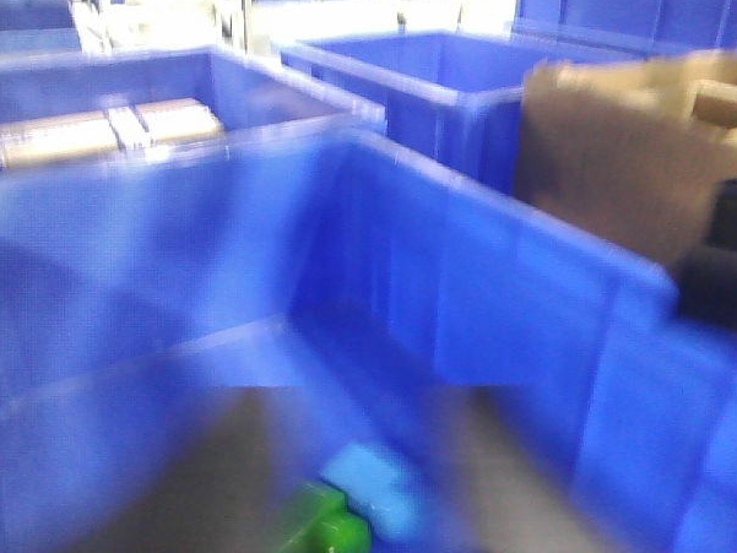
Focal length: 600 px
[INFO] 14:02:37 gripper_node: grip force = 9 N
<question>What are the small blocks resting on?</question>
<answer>They are on the floor of a blue plastic bin.</answer>
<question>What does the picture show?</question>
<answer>A gripper reaches into a blue plastic bin holding a green block and a light blue block, with more blue bins and a cardboard box nearby.</answer>
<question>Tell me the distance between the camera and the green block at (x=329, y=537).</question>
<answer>~330 mm</answer>
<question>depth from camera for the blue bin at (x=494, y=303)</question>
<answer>~396 mm</answer>
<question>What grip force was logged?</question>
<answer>9 N</answer>
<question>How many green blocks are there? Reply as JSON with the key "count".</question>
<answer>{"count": 1}</answer>
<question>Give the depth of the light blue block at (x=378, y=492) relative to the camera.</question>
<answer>~352 mm</answer>
